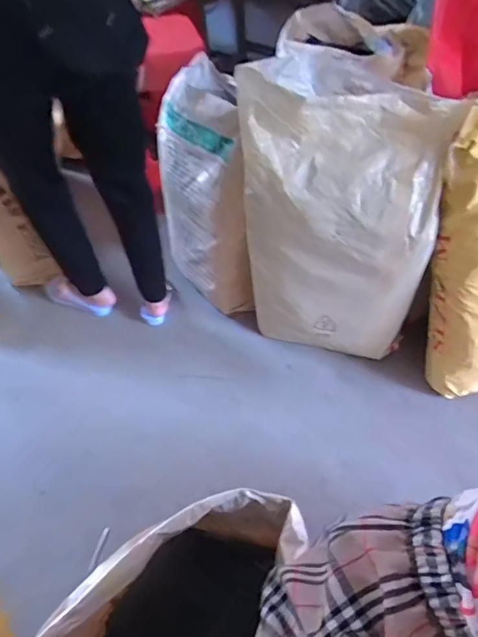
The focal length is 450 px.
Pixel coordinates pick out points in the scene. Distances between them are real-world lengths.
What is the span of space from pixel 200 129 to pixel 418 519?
44.17 inches

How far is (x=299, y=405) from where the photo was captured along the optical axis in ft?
4.076

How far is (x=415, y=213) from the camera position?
97.1cm

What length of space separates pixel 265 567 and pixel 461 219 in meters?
0.803

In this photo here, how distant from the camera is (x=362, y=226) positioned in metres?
1.007

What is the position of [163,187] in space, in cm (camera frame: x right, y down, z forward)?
(-22.5, -38.8, 142.5)

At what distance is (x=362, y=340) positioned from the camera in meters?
1.233

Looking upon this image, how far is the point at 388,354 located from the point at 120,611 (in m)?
0.932

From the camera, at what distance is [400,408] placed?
119.2cm

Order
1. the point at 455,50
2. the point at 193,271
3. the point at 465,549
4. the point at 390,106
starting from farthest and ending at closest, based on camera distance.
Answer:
the point at 193,271 > the point at 455,50 > the point at 390,106 > the point at 465,549

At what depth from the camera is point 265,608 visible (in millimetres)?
245

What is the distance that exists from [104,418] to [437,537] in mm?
1197

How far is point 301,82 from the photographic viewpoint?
40.25 inches

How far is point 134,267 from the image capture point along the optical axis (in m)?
1.358

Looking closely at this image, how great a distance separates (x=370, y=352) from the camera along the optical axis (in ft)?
4.136

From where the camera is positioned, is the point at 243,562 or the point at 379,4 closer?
the point at 243,562

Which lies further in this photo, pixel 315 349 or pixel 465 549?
pixel 315 349

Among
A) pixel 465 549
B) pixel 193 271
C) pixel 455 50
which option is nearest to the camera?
pixel 465 549

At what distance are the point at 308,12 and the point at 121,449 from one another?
53.71 inches

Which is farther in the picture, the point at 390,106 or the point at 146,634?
the point at 390,106

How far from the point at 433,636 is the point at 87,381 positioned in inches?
49.52

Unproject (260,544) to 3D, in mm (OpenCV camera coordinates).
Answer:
(33, 363, 685)

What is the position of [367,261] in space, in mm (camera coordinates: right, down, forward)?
(300, -131, 1049)
